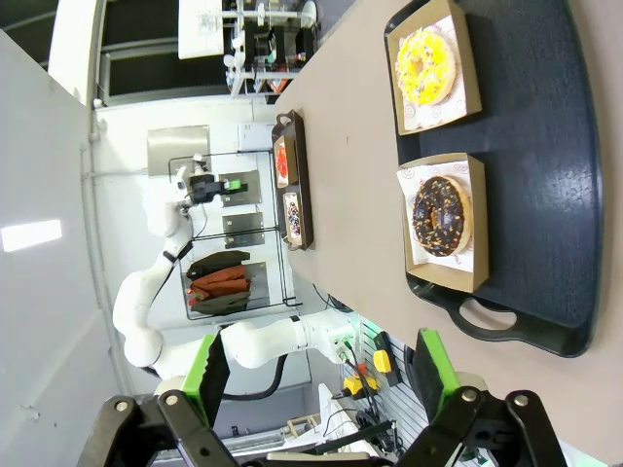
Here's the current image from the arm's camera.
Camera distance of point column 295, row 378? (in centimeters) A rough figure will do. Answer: Its depth is about 461 cm.
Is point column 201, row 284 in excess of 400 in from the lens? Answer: No
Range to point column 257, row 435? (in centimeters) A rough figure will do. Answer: Estimated at 441 cm.
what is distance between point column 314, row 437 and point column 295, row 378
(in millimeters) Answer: Best guess: 3605 mm.
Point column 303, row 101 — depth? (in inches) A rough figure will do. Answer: Estimated at 35 in.
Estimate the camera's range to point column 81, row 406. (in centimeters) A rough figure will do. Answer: It's about 253 cm away.
